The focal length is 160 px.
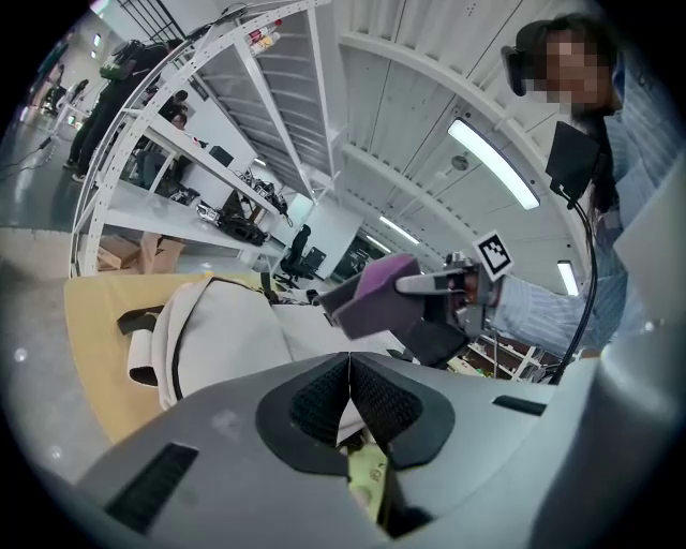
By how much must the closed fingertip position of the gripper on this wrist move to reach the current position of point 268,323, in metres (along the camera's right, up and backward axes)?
(-0.120, -0.015, -0.104)

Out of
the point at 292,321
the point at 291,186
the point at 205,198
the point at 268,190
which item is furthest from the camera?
the point at 205,198

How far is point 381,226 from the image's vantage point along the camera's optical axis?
481.6cm

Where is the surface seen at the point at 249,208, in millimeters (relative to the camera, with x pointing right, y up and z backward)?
(-3035, 2084, -4411)

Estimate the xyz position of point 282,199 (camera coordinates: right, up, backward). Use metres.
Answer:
(-0.761, 0.895, -1.751)

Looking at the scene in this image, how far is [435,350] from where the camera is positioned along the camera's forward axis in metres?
0.73

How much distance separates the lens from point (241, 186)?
81.7 cm

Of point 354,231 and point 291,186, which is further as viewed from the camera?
point 354,231

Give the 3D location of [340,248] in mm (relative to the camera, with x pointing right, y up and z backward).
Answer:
(-201, 860, -5094)

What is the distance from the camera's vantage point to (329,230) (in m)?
5.09

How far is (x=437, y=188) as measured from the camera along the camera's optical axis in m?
2.38

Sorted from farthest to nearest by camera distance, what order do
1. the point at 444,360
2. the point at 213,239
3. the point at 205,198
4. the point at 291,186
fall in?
the point at 205,198 → the point at 291,186 → the point at 213,239 → the point at 444,360

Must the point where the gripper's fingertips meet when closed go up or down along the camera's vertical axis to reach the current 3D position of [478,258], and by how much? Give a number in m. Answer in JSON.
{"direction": "up", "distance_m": 0.077}

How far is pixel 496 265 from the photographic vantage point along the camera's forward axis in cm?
18.8

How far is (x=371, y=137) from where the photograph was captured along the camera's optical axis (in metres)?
2.18

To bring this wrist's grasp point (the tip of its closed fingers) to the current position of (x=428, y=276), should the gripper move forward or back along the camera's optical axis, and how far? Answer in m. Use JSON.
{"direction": "forward", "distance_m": 0.112}

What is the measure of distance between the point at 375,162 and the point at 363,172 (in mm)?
688

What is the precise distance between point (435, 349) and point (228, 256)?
8.132 feet

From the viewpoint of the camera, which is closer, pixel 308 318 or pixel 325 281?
pixel 308 318

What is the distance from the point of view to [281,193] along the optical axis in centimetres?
208.5

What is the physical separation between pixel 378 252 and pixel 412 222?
136.4cm

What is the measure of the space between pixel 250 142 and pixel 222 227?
85.4 cm

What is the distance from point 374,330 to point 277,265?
2164 millimetres

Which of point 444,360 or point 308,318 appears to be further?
point 444,360

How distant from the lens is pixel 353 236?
5.03m

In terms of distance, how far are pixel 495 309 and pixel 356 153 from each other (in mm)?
3280

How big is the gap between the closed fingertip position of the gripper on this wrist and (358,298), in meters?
0.13
